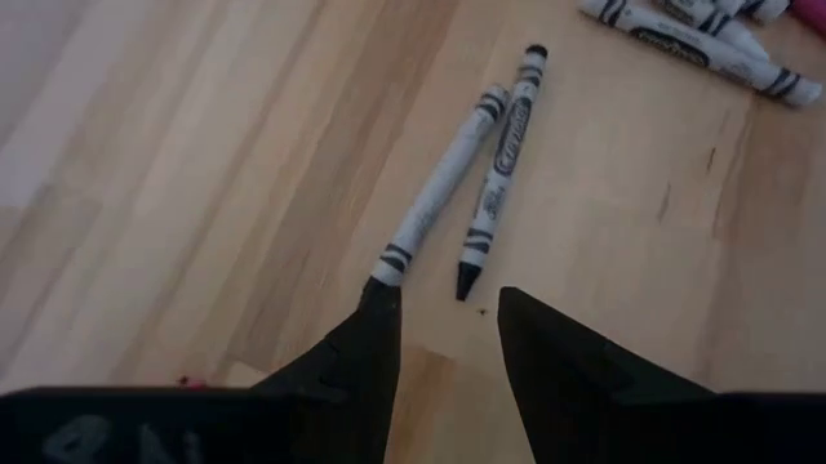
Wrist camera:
Question: Need to align with the grey crayon seen at (391, 266): what's my horizontal and vertical correction? Use a full sentence.
Answer: Lining the jaws up with the grey crayon seen at (391, 266) requires a translation of 18 mm left and 2 mm up.

Question: gripper to the silvery-grey crayon seen at (532, 70): go left or go right? Use a full sentence.
Answer: The side of the gripper that the silvery-grey crayon seen at (532, 70) is on is the right.

Question: In the hand cam, gripper up or down to aim squarely at the silvery-grey crayon seen at (532, 70)? Use a full sentence.
Answer: In the wrist camera frame, the gripper points at the silvery-grey crayon seen at (532, 70) by going up.

